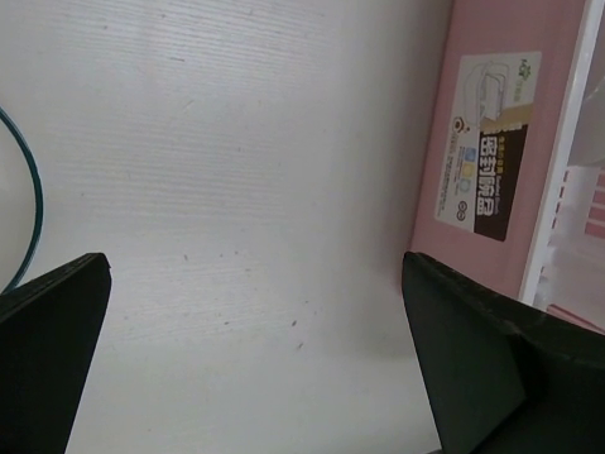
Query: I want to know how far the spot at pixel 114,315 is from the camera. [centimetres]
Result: About 36 cm from the camera.
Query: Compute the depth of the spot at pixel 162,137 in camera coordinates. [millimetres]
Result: About 345 mm.
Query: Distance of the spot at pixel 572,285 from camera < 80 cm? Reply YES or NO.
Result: YES
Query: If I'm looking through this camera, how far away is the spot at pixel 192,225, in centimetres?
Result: About 38 cm.
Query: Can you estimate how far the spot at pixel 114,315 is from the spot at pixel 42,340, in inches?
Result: About 11 in.
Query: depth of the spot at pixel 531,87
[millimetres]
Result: Maybe 385 mm.
